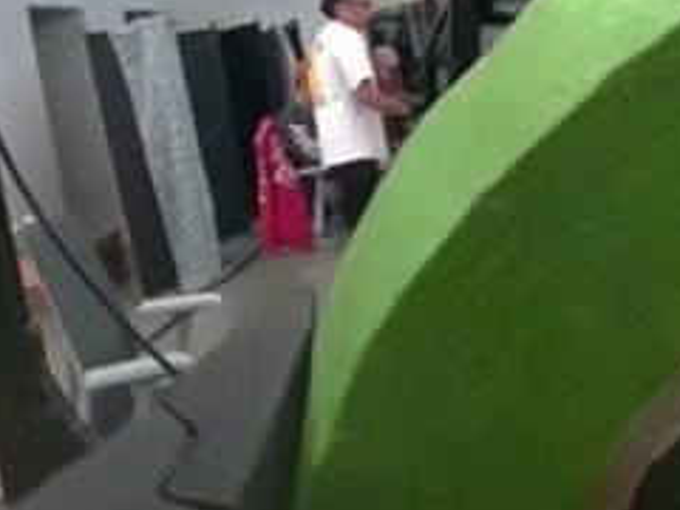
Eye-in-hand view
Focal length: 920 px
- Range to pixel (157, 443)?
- 0.067 m
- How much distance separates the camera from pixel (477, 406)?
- 0.067 m
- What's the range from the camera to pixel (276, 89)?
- 5.528 m
